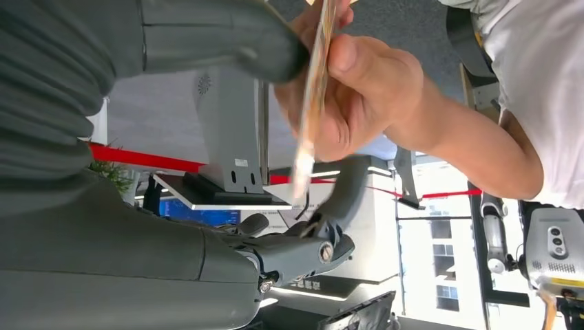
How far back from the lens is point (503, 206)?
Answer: 1.61 m
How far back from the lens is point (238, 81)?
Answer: 1.30 m
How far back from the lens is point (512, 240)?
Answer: 1.57 m
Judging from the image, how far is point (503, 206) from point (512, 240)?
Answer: 0.18 m
